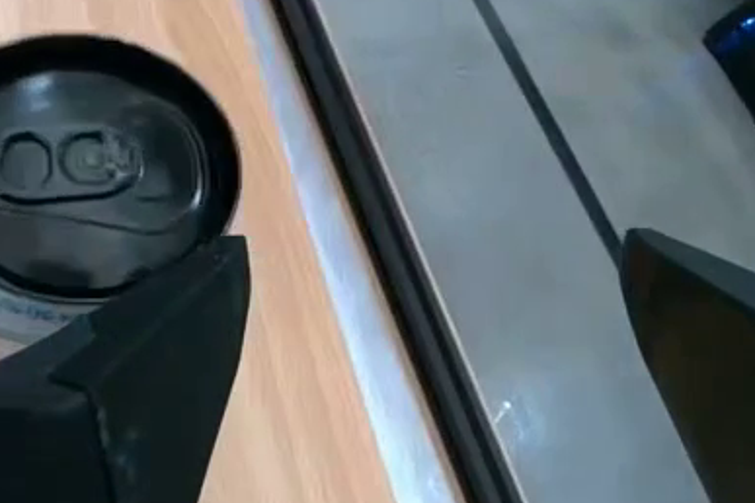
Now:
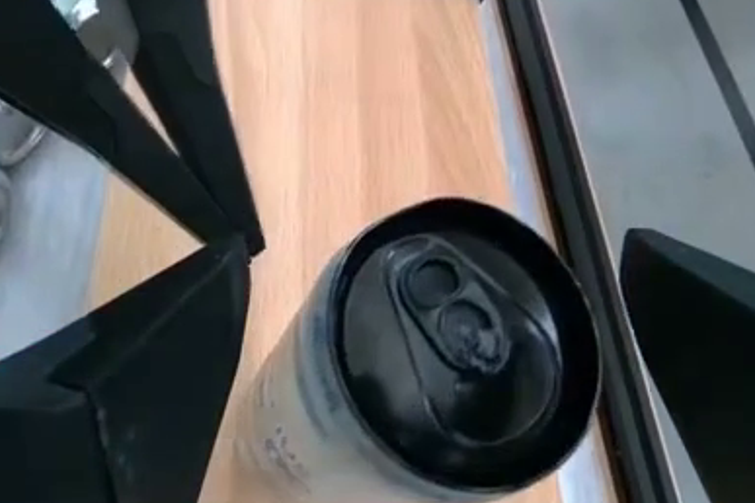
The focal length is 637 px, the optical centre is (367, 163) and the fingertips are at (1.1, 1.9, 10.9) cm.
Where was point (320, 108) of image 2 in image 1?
[42, 9]
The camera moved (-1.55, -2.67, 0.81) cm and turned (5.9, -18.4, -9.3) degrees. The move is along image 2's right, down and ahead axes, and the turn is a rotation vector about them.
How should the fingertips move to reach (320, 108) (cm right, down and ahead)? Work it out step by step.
In image 1: (42, 9)
Lens distortion: small
Without the rotation = (42, 9) rotated by (-5.9, 18.4, 9.3) degrees = (294, 59)
Shift in y = 59 - 108 = -49 px
Pixels from centre = 59 - 163 = -104 px
Depth = (focal length * move down - pixels from centre * move ahead) / shift = (637 * (-2.67) - (-104) * 0.81) / (-49) = (-1700.79 - (-84.24)) / (-49) = -1616.55 / (-49) = 33.0 cm
Right of the camera = (x - centre x) * depth / focal length = (320 - 367) * 33.0 / 637 = -2.4 cm
Down from the camera = (y - centre y) * depth / focal length = (108 - 163) * 33.0 / 637 = -2.8 cm
Offset = (right, down, depth) - fingertips = (-2.4, -2.8, 33.0) - (1.1, 1.9, 10.9) = (-3.5, -4.7, 22.1) cm
Between the fingers? no
